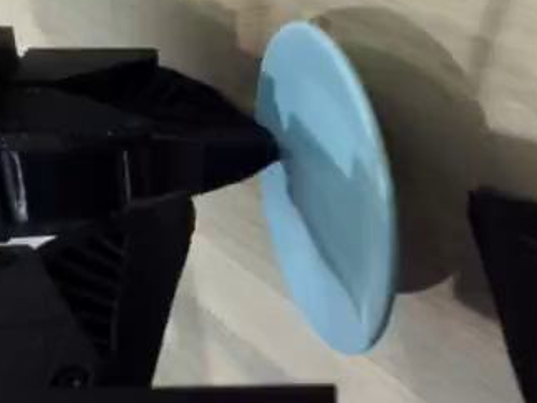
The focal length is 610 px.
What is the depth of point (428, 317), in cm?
23.7
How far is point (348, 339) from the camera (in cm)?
20.0
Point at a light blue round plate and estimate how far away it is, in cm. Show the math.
Pixel: (325, 186)
Edges: (309, 23), (345, 351)
Apparent size = sqrt((345 - 309)^2 + (351 - 23)^2) = 330 px
Actual size: about 10.8 cm
Distance = focal length * actual size / apparent size = 610 * 10.8 / 330 = 20.0 cm
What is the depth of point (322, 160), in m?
0.21
